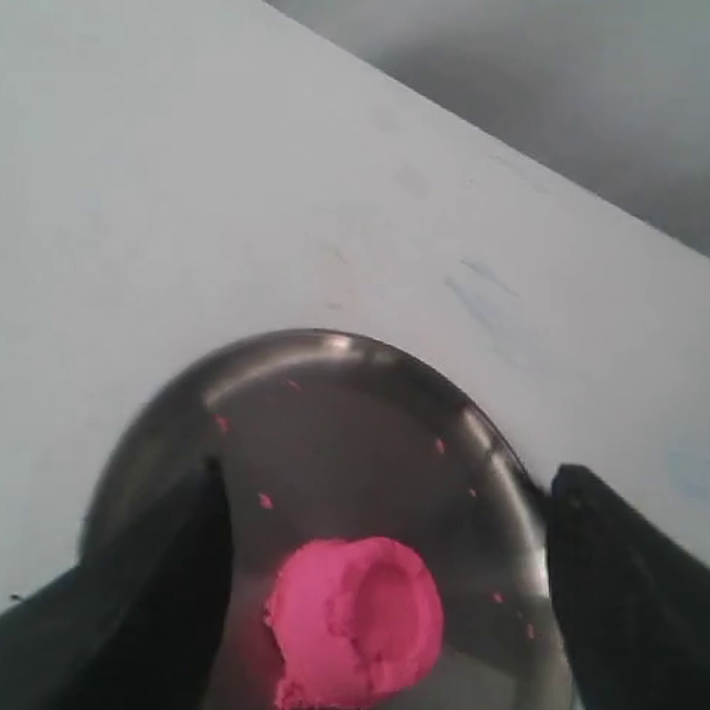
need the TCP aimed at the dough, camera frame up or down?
Down
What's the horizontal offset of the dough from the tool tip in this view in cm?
Left by 1.2 cm
